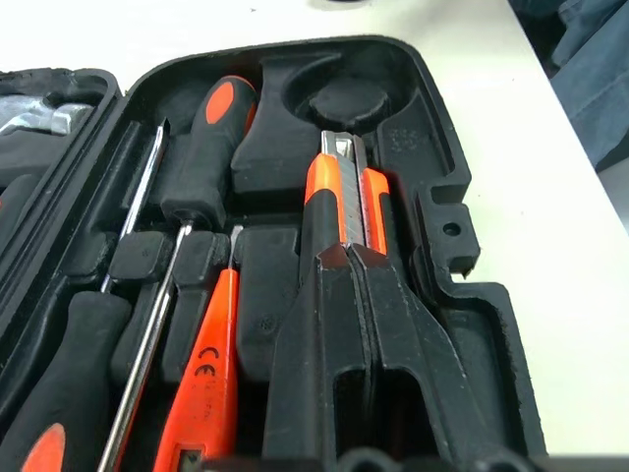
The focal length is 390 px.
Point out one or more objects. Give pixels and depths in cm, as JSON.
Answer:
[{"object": "small all-orange tester screwdriver", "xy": [207, 378], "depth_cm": 9.9}, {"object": "orange-and-black utility knife", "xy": [343, 202], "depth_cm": 12.0}]

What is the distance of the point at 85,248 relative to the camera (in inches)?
5.18

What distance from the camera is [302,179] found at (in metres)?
0.143

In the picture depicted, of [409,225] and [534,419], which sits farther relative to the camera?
[409,225]

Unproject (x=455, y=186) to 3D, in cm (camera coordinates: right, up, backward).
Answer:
(4.5, 1.6, -12.3)

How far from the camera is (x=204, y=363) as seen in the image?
102mm

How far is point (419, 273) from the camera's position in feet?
0.363

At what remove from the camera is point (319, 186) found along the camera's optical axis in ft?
0.398

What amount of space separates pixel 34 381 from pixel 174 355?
4.1 cm

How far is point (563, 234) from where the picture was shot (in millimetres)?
138

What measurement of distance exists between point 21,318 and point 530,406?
0.451ft

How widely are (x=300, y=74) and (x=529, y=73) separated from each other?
120mm

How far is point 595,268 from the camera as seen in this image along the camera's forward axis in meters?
0.129

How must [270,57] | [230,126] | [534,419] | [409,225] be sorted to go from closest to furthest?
[534,419]
[409,225]
[230,126]
[270,57]

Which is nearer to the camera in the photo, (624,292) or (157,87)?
(624,292)

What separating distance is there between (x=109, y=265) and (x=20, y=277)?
2.5 centimetres

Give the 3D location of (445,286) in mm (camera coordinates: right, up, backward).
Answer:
(35, -13, -102)

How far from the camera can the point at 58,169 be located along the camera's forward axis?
5.94 inches
